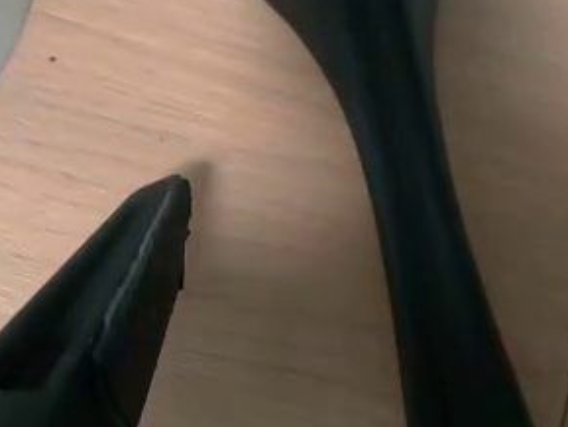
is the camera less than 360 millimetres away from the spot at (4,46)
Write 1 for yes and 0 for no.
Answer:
1
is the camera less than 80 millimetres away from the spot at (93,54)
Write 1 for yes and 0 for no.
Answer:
0
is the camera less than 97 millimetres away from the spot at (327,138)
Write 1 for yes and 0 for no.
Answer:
0
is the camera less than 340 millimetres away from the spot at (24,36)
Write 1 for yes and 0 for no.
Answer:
1
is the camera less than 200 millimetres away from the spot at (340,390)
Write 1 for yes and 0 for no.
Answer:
1
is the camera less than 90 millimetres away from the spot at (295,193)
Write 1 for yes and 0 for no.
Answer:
0
